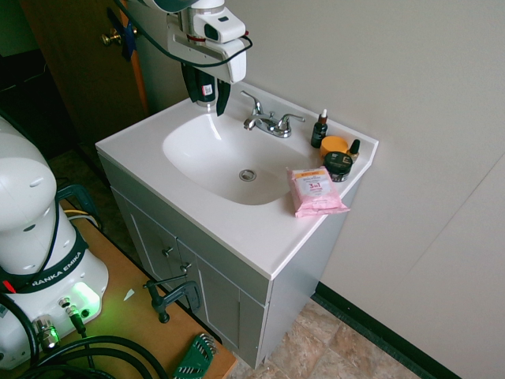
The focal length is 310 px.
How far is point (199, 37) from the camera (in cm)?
58.1
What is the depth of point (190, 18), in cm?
54.9
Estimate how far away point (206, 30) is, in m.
0.55
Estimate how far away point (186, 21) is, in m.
0.56
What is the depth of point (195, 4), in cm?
54.4
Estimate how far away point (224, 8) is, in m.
0.56
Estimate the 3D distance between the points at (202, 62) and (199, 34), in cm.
6.7
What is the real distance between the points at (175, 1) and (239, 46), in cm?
13.9
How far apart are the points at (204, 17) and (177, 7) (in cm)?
7.0
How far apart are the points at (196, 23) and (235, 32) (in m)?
0.07
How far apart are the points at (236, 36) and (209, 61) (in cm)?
8.1
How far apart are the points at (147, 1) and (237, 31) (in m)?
0.15
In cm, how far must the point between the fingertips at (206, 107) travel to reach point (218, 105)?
6.2
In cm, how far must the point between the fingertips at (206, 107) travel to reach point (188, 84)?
6.2
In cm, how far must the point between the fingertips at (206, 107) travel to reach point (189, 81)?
6.6
